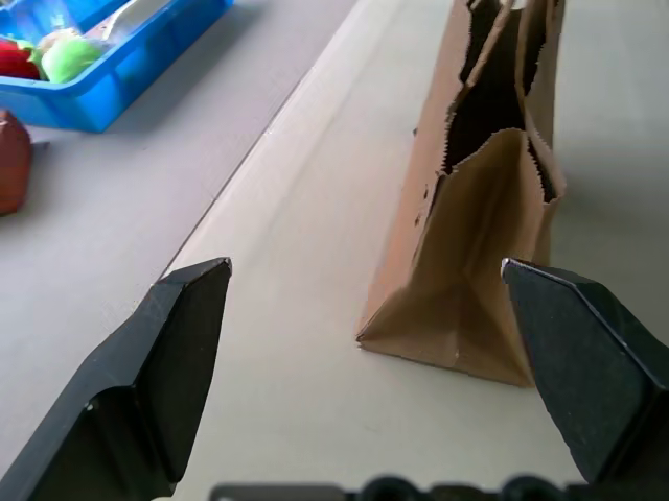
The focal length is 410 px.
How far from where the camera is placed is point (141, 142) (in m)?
0.383

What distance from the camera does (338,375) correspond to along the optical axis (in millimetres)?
233

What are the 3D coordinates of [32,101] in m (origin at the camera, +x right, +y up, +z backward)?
(-0.283, 0.144, -0.384)

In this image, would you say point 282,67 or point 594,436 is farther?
point 282,67

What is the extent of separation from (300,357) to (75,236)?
212 millimetres

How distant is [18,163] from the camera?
34.1 cm

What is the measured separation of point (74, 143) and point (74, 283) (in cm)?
17.5

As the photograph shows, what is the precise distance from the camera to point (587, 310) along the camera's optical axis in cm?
7.3

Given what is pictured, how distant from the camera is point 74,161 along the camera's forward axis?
376 millimetres

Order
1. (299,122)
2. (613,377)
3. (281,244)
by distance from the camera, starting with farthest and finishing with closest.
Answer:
(299,122), (281,244), (613,377)

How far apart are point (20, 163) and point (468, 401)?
15.38 inches

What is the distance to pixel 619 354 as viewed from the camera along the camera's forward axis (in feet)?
0.213

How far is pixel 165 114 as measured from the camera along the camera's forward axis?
0.408 m

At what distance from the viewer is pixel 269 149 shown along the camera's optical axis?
0.361 m

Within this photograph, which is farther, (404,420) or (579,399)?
(404,420)

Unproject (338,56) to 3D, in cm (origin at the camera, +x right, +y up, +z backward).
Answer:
(0.5, 21.7, -45.1)

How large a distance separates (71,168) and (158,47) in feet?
0.541

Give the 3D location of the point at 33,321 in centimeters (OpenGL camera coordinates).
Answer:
(-20.2, -4.6, -27.6)

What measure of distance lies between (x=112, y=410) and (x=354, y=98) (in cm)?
38.2

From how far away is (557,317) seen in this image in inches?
3.23

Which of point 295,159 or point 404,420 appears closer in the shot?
point 404,420

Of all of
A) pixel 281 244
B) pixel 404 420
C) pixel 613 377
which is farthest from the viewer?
pixel 281 244

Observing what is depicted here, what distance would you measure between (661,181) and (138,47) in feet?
1.539
